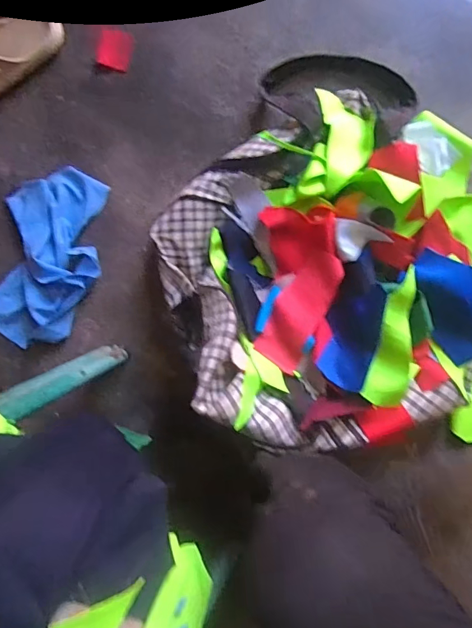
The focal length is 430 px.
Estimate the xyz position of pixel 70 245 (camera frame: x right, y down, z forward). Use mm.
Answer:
(-261, -109, 684)

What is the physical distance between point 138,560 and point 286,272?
41.2 centimetres

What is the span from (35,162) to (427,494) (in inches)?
31.53

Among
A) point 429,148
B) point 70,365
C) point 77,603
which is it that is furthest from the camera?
point 429,148

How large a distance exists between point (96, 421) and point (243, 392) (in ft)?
0.657

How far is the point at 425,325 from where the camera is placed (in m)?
0.557

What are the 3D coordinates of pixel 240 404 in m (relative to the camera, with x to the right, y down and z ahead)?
(0.005, 0.109, 0.522)

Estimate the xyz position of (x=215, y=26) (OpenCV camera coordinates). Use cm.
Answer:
(-3.2, -45.4, 68.2)

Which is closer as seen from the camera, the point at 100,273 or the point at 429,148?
the point at 429,148

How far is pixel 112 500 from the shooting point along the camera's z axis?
0.913 feet

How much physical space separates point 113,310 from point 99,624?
49.2 cm

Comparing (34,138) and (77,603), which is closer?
(77,603)

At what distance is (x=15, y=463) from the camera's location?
27.8cm

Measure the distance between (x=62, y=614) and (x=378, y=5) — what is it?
2.665 ft

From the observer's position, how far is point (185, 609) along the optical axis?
35.8 centimetres

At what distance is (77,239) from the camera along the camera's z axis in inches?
27.18

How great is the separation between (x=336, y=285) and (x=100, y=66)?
20.65 inches

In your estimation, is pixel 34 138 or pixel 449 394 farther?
pixel 34 138

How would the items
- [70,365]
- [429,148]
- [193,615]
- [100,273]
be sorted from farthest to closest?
[100,273] → [429,148] → [70,365] → [193,615]

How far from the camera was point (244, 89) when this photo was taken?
667mm

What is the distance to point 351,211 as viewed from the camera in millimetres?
564

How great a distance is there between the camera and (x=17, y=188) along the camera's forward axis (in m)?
0.687

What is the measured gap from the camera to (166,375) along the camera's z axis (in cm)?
68.9
